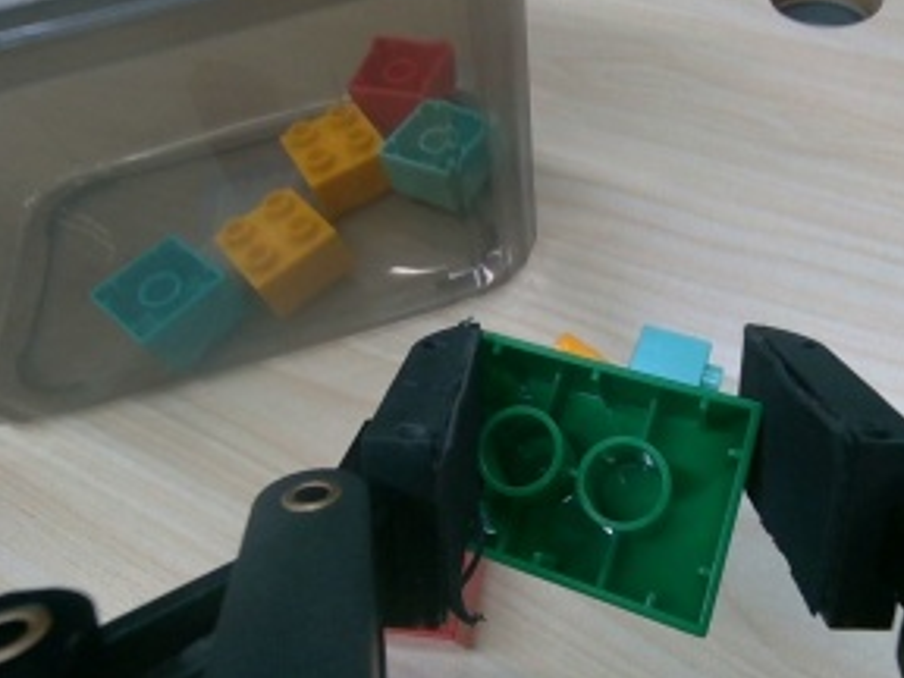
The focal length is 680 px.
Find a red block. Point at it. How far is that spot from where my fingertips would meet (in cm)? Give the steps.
Where the fingertips would meet: pixel (608, 371), depth: about 11.2 cm
Red block: pixel (406, 73), depth: about 15.0 cm
Forward = object depth - fingertip depth = 15.0 - 11.2 = 3.8 cm
Right of the fingertips: about -4.1 cm
Down from the fingertips: about -6.3 cm
Total distance = sqrt(forward^2 + right^2 + down^2) = sqrt(3.8^2 + (-4.1)^2 + (-6.3)^2) = 8.4 cm
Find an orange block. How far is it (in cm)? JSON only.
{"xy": [280, 246], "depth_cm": 18.5}
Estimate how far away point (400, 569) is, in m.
0.074
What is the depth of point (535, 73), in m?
0.302
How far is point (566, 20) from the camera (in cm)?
32.1
